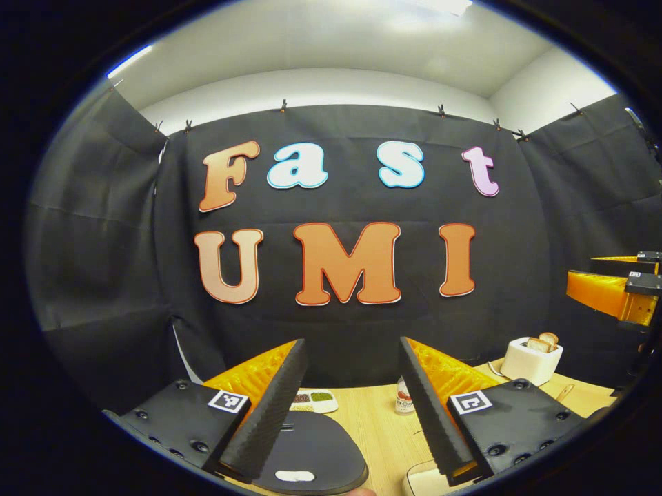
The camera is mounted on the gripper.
Tell me the distance between the little tray at pixel (316, 400) and pixel (200, 381). [millimeters]
Somewhere around 658 millimetres.
Tell me the distance between pixel (281, 315) and pixel (387, 289). [millimeters]
Somewhere around 388 millimetres.
Tell me the distance between pixel (503, 279) and pixel (236, 338). [millimeters]
Somewhere around 1082 millimetres.
Tell me the distance between pixel (258, 254) and pixel (465, 321). [millimeters]
Somewhere around 805 millimetres.
So how far away from us is the little tray at pixel (316, 400) in this picture? [millimeters]
568 millimetres or so.
Of pixel (236, 338) and pixel (503, 279), which has the smaller depth?
Pretty sure it's pixel (503, 279).
Find the depth of pixel (200, 381). [millimeters]
Depth: 754 millimetres.
Compute the depth of pixel (281, 315) in camera coordinates. [millimeters]
741 millimetres from the camera.
